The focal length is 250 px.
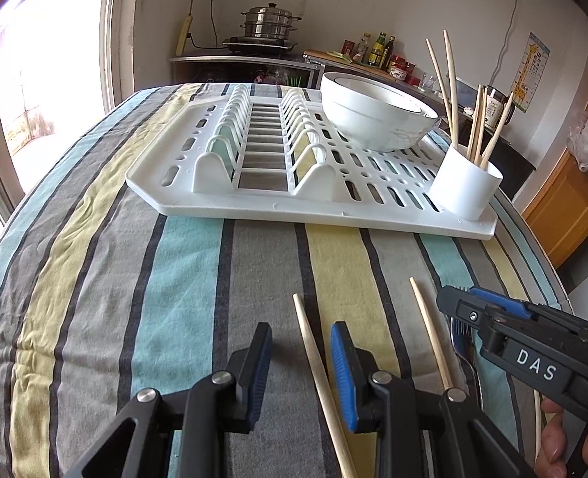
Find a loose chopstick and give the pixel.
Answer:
(328, 397)

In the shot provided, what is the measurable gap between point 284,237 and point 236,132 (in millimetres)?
137

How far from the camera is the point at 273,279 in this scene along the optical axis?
0.492ft

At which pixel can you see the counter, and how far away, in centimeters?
[98, 290], 12.1 centimeters

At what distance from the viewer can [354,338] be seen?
0.132 m

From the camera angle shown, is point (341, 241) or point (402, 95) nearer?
point (341, 241)

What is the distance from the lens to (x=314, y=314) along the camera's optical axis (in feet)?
0.454

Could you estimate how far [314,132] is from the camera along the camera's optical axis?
9.00 inches

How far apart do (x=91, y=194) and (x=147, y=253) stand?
0.366 feet

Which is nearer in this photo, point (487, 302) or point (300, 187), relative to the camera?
point (487, 302)

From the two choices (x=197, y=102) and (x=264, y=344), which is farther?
(x=197, y=102)

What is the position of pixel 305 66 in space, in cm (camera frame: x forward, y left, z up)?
(94.1, -4.8, 77.7)

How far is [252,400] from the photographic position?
0.221 ft

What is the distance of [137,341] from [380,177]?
0.257 m

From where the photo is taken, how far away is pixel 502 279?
19.2 centimetres

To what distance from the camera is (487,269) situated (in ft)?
0.648

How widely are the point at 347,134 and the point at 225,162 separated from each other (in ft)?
0.547

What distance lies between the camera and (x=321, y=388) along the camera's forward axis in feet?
0.352

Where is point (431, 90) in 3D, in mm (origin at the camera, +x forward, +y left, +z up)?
(1193, -829, 946)
